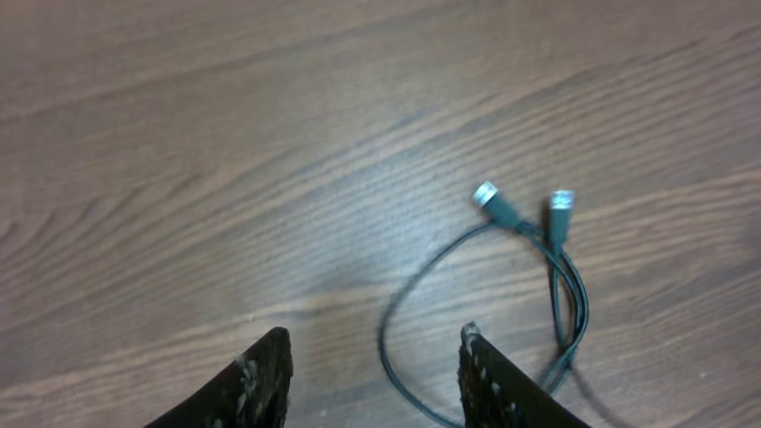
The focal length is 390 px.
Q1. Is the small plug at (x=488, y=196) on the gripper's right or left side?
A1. right

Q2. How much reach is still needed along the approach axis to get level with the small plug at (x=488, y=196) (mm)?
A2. 212

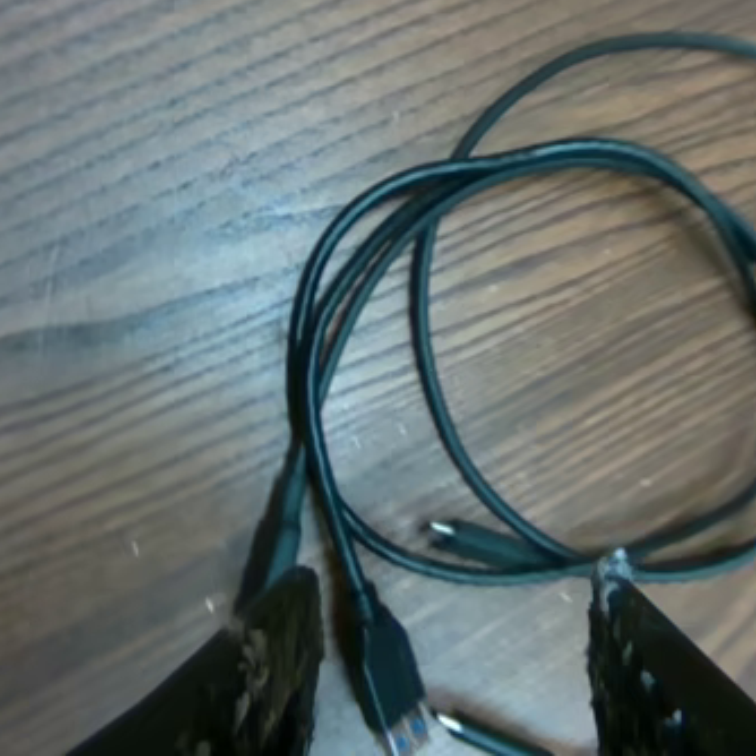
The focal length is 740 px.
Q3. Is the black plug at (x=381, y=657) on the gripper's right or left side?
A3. left

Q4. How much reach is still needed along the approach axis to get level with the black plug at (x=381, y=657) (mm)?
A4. 61

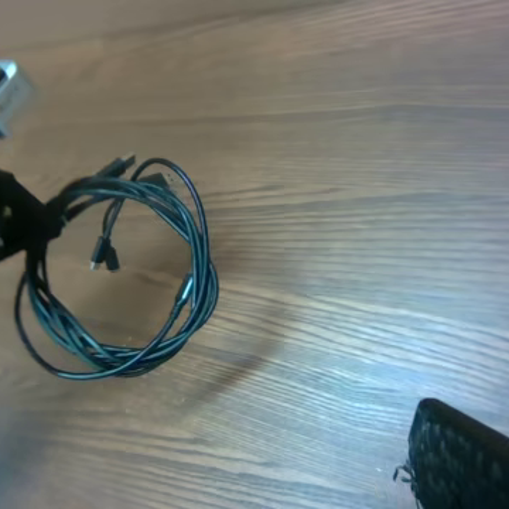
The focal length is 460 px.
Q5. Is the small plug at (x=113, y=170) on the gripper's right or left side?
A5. left

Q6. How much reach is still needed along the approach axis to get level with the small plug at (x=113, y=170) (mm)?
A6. 297

